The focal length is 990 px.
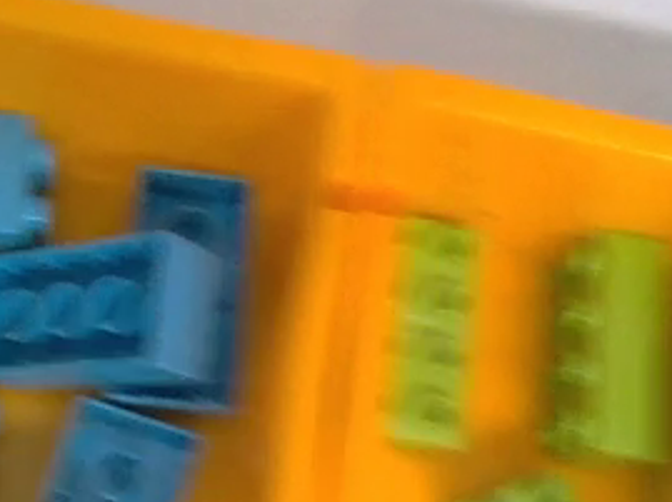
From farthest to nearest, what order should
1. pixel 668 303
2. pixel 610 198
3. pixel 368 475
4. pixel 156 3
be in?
1. pixel 156 3
2. pixel 668 303
3. pixel 610 198
4. pixel 368 475

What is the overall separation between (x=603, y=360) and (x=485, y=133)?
0.248 ft

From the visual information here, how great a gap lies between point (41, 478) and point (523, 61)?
0.656ft

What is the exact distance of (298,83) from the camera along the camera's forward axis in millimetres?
223

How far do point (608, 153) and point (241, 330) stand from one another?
0.331 feet

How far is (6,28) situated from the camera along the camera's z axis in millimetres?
216

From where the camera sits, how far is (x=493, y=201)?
0.881ft

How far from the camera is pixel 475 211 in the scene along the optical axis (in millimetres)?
275

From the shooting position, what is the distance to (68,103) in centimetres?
24.3

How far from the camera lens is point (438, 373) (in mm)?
266

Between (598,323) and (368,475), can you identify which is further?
(598,323)

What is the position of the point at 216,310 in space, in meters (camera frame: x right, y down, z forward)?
(-0.030, 0.015, 0.246)

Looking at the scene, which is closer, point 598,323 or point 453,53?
point 598,323

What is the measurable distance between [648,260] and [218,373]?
0.124 m

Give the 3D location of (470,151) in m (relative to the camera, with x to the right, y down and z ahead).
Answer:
(0.033, -0.024, 0.243)

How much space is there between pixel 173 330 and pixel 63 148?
6.7cm

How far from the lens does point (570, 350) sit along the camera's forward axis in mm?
279

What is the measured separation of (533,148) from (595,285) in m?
0.055

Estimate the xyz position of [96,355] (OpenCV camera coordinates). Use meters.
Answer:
(-0.057, 0.025, 0.234)

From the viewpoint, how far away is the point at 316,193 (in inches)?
8.55

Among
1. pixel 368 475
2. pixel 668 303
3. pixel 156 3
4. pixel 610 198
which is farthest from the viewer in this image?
pixel 156 3

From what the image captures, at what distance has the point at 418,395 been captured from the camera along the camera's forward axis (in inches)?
10.37

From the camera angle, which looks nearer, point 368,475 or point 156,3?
point 368,475
